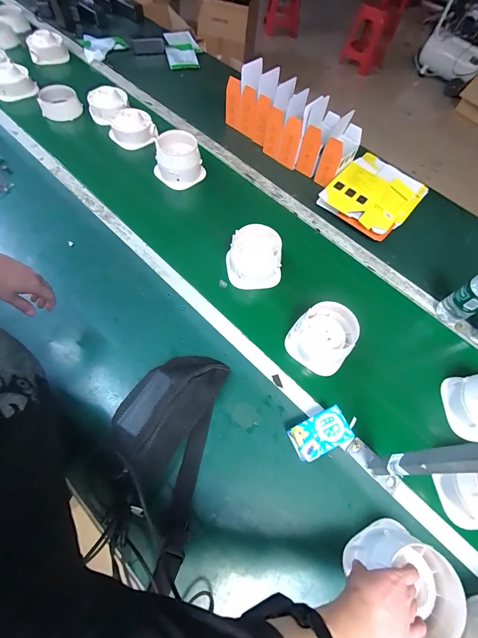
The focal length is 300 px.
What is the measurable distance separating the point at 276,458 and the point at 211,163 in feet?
2.833

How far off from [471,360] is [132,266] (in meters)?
0.864

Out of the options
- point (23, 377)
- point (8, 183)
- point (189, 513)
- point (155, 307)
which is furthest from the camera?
point (8, 183)

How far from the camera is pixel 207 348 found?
2.165ft

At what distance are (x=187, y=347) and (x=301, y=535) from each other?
40.7cm

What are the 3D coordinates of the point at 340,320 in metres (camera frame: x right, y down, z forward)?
(0.227, 0.003, 0.660)

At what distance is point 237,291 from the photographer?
2.570 ft

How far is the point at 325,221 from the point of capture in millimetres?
867

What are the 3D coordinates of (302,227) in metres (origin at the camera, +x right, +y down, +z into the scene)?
(0.187, -0.268, 0.867)

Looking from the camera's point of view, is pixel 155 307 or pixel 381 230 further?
pixel 381 230

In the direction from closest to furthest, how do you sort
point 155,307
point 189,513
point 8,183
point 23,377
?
point 23,377
point 189,513
point 155,307
point 8,183

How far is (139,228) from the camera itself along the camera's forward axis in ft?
2.656

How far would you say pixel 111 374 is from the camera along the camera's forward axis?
0.614m

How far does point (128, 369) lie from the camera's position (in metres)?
0.619

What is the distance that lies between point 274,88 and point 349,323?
74.4cm

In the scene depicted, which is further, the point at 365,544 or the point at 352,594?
the point at 365,544

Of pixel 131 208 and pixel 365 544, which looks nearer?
pixel 365 544

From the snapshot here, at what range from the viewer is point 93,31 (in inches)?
47.83

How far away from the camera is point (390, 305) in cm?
76.0

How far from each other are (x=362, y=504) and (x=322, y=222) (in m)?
0.702

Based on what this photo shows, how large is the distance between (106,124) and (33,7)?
834 millimetres

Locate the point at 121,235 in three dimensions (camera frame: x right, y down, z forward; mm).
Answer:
(-308, -220, 773)

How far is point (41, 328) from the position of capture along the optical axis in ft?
2.109
